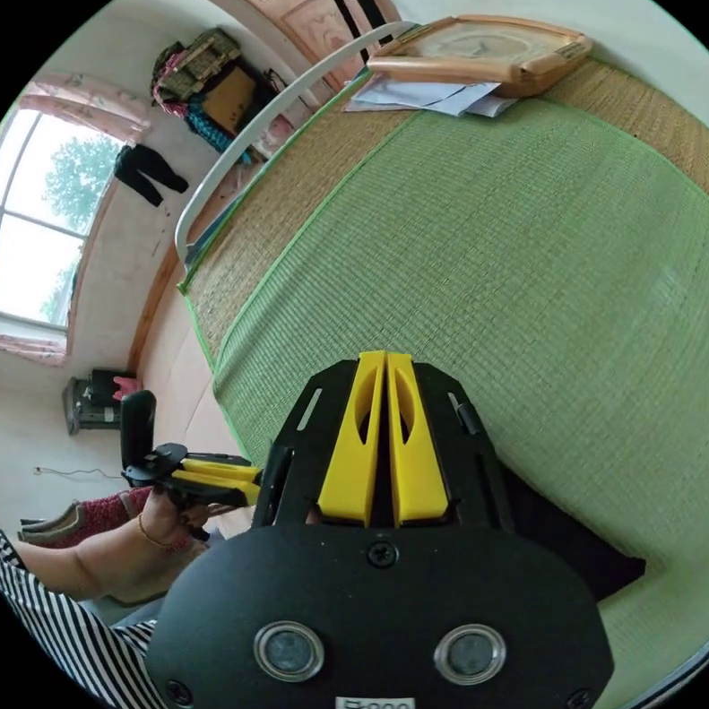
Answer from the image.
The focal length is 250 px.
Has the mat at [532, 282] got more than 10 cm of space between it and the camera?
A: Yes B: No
A
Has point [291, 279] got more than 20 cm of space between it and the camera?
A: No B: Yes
B
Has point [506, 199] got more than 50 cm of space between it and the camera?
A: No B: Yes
A
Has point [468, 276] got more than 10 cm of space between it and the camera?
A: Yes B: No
A
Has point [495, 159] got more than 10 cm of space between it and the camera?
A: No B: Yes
B
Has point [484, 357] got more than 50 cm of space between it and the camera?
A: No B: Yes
A
